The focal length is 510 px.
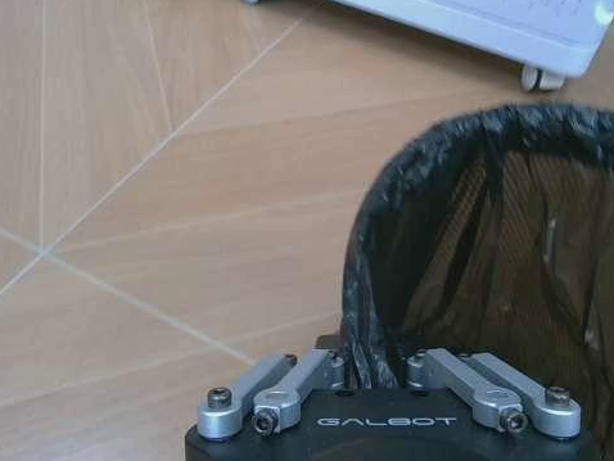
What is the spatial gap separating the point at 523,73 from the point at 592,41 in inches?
4.33

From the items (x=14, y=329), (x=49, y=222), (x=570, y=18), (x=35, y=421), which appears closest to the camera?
(x=35, y=421)

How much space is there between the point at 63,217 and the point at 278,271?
22.9 centimetres

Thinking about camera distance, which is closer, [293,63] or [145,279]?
[145,279]

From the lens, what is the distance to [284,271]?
509 mm

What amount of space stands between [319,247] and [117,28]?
477mm

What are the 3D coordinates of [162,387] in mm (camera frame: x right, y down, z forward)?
(-121, 131, 434)

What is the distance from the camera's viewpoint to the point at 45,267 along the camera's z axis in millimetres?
501

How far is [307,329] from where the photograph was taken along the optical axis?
47.1 cm

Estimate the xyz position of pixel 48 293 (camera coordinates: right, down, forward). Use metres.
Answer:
(-0.238, 0.058, 0.484)

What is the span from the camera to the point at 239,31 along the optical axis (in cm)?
76.5

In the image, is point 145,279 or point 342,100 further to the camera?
point 342,100

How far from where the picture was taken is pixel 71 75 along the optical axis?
26.84 inches

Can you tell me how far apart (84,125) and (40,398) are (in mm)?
333

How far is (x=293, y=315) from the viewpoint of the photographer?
47.9 cm

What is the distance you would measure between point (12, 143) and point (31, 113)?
52 millimetres

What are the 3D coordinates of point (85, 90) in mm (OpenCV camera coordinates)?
(-281, -178, 665)

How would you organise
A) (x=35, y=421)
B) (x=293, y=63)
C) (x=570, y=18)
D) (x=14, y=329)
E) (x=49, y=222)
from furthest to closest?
(x=293, y=63)
(x=570, y=18)
(x=49, y=222)
(x=14, y=329)
(x=35, y=421)

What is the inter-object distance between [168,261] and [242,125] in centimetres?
21.3

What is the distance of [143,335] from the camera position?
1.514 ft

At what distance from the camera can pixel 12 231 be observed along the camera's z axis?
0.52m

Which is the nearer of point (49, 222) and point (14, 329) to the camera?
point (14, 329)

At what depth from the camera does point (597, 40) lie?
1.979 feet
